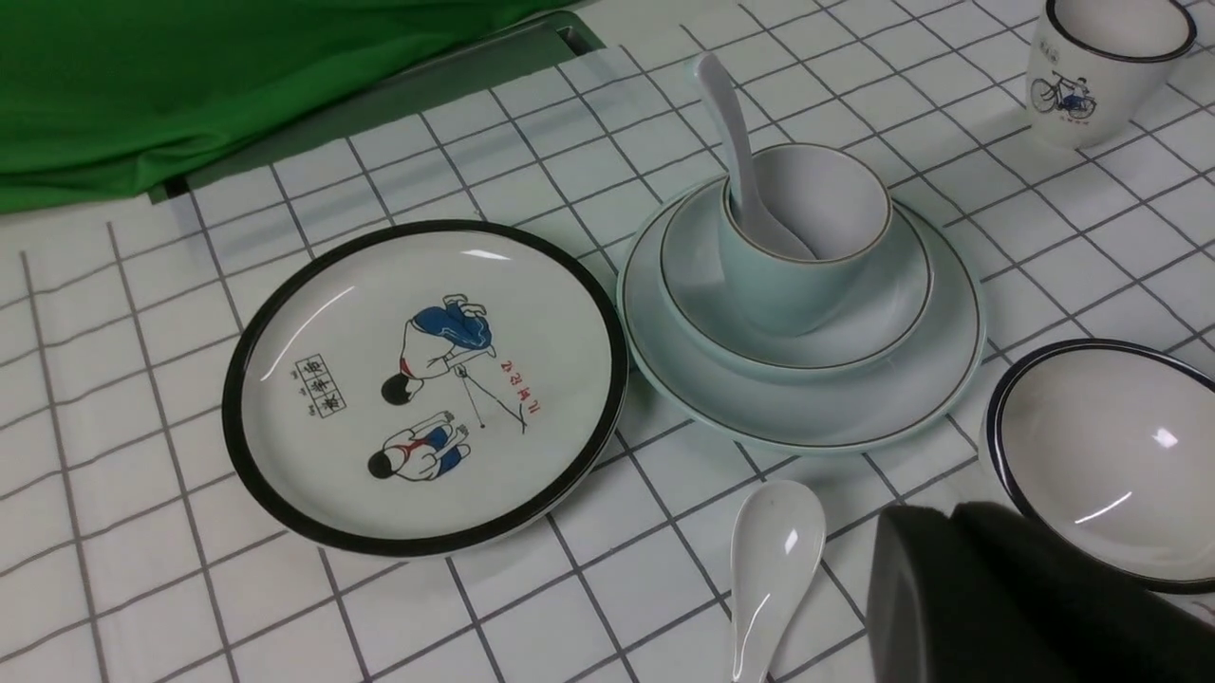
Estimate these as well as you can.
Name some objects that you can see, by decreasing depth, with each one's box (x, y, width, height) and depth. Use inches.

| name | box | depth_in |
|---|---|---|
| green cloth | [0, 0, 570, 212] | 19.3 |
| white cup with black rim | [1026, 0, 171, 148] | 17.7 |
| light blue plate | [660, 179, 274, 203] | 16.6 |
| white plate with black rim | [222, 220, 406, 337] | 16.4 |
| white plate with black rim | [617, 193, 368, 261] | 15.9 |
| light blue cup | [719, 143, 173, 193] | 15.8 |
| white bowl with black rim | [981, 339, 234, 254] | 14.8 |
| white spoon | [731, 480, 95, 203] | 14.1 |
| white spoon | [691, 52, 124, 207] | 13.4 |

